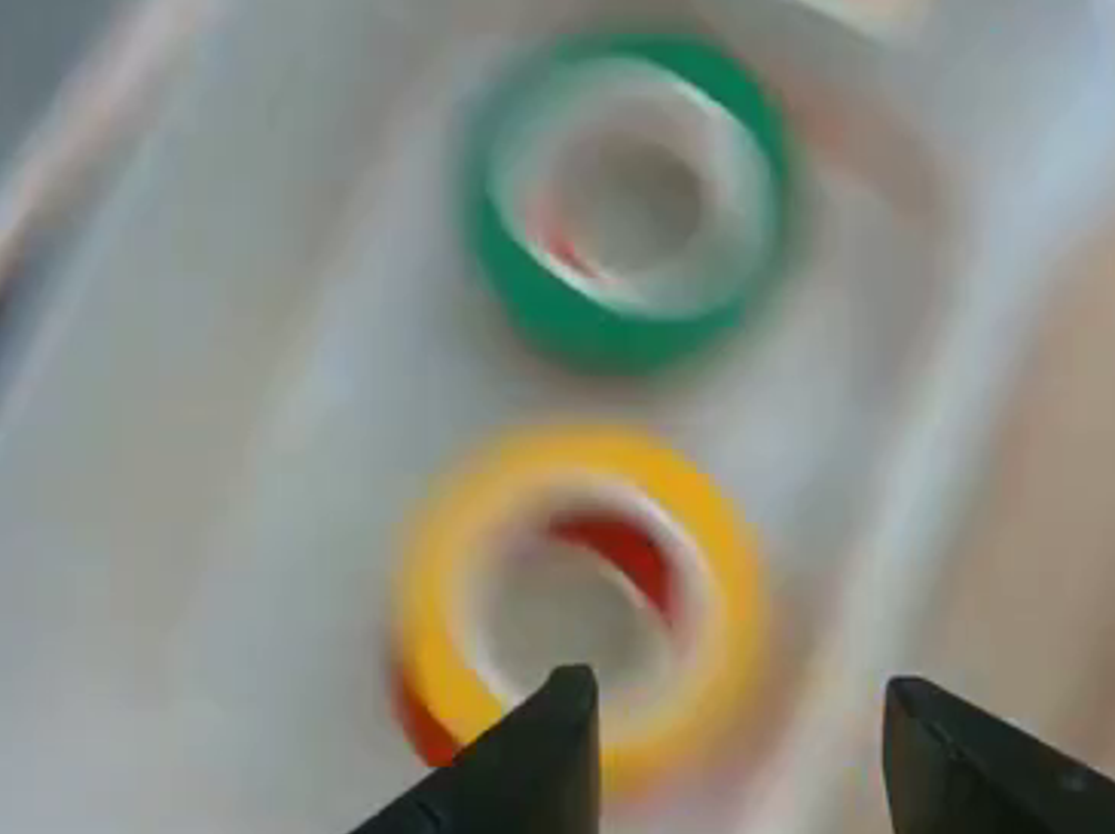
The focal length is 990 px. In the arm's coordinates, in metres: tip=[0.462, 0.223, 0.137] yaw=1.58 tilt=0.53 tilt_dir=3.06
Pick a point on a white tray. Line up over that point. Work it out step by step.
White tray: pixel (38, 630)
Spot straight below the gripper: (678, 719)
Gap right in the picture ≈ -0.145 m
Gap up in the picture ≈ 0.019 m
Picture right, in the arm's axes = (cos(yaw), sin(yaw)) = (cos(1.58), sin(1.58)) = (-0.009, 1.000)
Picture up, in the arm's axes = (-sin(yaw), cos(yaw)) = (-1.000, -0.009)
Move = gap right × picture right + gap up × picture up = -0.145 × (-0.009, 1.000) + 0.019 × (-1.000, -0.009) = (-0.018, -0.145) m
Target = tip + move = (0.462, 0.223) + (-0.018, -0.145) = (0.444, 0.078) m
Length of the move = √((-0.018)² + (-0.145)²) = 0.146 m
Lined up before the move (within 0.02 m)? 0.146 ≥ 0.02, so no
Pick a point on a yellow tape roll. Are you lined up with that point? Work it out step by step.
Yellow tape roll: pixel (578, 612)
Spot straight below the gripper: (678, 719)
Gap right in the picture ≈ -0.022 m
Gap up in the picture ≈ 0.024 m
Picture right, in the arm's axes = (cos(yaw), sin(yaw)) = (cos(1.58), sin(1.58)) = (-0.009, 1.000)
Picture up, in the arm's axes = (-sin(yaw), cos(yaw)) = (-1.000, -0.009)
Move = gap right × picture right + gap up × picture up = -0.022 × (-0.009, 1.000) + 0.024 × (-1.000, -0.009) = (-0.024, -0.022) m
Target = tip + move = (0.462, 0.223) + (-0.024, -0.022) = (0.438, 0.201) m
Length of the move = √((-0.024)² + (-0.022)²) = 0.033 m
Lined up (within 0.02 m)? 0.033 ≥ 0.02, so no
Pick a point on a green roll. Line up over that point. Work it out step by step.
Green roll: pixel (627, 200)
Spot straight below the gripper: (678, 719)
Gap right in the picture ≈ -0.011 m
Gap up in the picture ≈ 0.124 m
Picture right, in the arm's axes = (cos(yaw), sin(yaw)) = (cos(1.58), sin(1.58)) = (-0.009, 1.000)
Picture up, in the arm's axes = (-sin(yaw), cos(yaw)) = (-1.000, -0.009)
Move = gap right × picture right + gap up × picture up = -0.011 × (-0.009, 1.000) + 0.124 × (-1.000, -0.009) = (-0.124, -0.012) m
Target = tip + move = (0.462, 0.223) + (-0.124, -0.012) = (0.338, 0.211) m
Length of the move = √((-0.124)² + (-0.012)²) = 0.125 m
Lined up before the move (within 0.02 m)? 0.125 ≥ 0.02, so no
